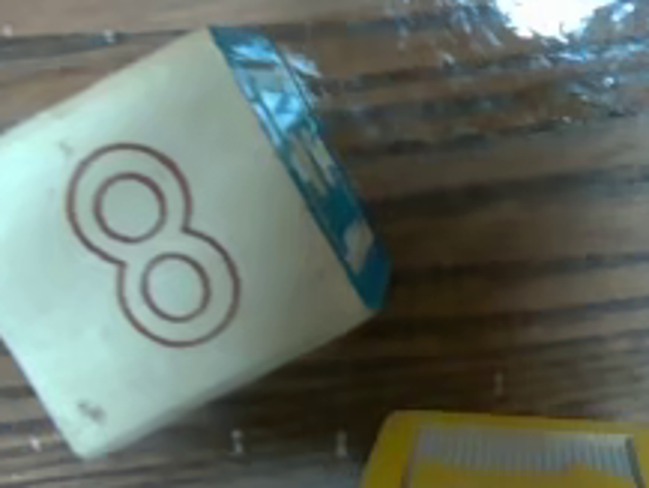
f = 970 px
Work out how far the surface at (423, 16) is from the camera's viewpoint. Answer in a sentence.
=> From the viewpoint of this photo, the surface at (423, 16) is 11.4 centimeters away.
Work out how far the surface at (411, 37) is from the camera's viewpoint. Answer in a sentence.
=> From the viewpoint of this photo, the surface at (411, 37) is 11.4 centimeters away.
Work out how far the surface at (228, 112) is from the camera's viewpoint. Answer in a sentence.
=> From the viewpoint of this photo, the surface at (228, 112) is 8.7 centimeters away.
